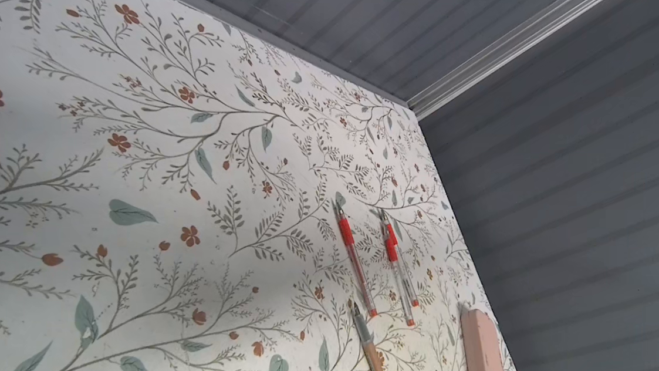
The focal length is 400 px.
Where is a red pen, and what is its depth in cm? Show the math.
Pixel: (344, 222)
Opposite edges: (336, 200), (374, 316)
Span in pixels = √((374 − 336)² + (316 − 200)²) = 122 px
True span ≈ 13.7 cm
Depth = focal length × true span ÷ span in pixels = 400 × 13.7 ÷ 122 = 44.9 cm
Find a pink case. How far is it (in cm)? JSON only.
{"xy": [480, 337], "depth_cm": 61.5}
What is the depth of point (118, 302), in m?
0.251
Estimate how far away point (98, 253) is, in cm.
25.2
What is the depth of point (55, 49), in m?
0.279
